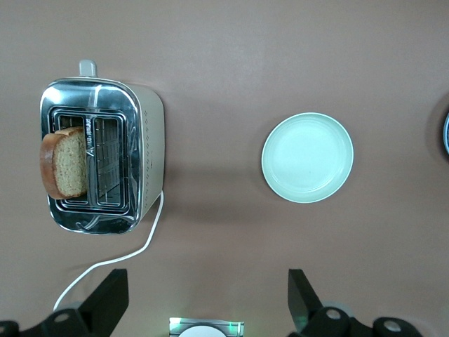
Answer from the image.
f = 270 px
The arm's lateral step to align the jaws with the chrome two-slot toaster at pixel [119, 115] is 150 millimeters to the left.
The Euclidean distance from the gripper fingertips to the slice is 335 millimeters.
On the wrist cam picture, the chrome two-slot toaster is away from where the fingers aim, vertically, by 124 millimeters up.
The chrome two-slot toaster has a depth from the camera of 405 millimeters.
